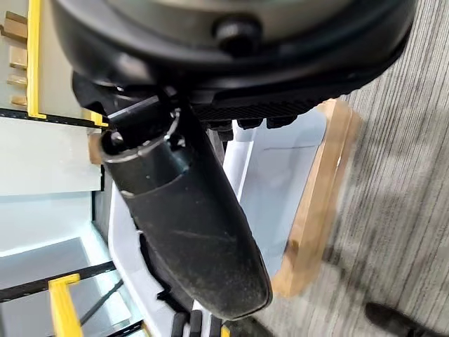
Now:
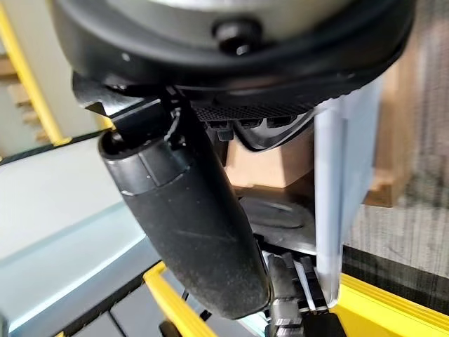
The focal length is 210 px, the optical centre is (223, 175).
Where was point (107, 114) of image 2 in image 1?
on the gripper
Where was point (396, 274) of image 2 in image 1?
out of view
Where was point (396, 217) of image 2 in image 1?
[296, 303]
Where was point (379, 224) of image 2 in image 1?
[283, 304]
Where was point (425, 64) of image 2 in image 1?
[343, 189]
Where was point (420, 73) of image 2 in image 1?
[338, 194]
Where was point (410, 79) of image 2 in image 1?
[331, 195]
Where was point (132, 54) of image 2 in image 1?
on the gripper
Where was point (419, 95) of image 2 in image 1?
[334, 210]
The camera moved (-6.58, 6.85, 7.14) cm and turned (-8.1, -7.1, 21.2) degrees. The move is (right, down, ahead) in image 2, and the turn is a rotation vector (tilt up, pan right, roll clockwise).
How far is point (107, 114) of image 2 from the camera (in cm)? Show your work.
In image 1: it moves with the camera, so can't triangulate
Depth: about 5.9 cm
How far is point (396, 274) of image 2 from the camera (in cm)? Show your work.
In image 1: out of view, so can't triangulate
Depth: about 66.6 cm
